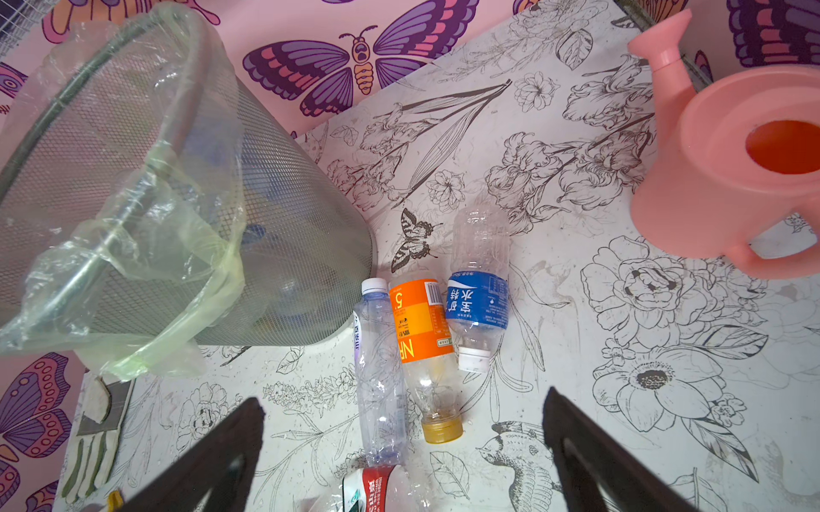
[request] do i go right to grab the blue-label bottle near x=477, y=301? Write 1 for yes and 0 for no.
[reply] 1
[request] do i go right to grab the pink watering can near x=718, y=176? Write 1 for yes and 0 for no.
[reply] 1
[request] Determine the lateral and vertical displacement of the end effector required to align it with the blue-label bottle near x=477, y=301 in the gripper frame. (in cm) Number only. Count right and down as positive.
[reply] 7.1, 7.9
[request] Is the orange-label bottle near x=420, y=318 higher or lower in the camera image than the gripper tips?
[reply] higher
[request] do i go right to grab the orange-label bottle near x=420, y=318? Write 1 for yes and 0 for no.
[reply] 1
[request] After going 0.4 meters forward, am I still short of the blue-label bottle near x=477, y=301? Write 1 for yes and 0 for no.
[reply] 0
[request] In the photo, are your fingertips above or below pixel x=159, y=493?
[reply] above
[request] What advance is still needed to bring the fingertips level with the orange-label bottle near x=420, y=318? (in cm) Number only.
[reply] 17.9
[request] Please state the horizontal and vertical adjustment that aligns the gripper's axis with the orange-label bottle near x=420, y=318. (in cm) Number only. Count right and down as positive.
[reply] 1.7, 10.7
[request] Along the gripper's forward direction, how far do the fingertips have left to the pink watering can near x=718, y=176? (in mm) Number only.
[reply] 133
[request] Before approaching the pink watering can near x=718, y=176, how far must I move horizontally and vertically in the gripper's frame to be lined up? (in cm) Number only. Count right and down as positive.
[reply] 21.0, -4.3
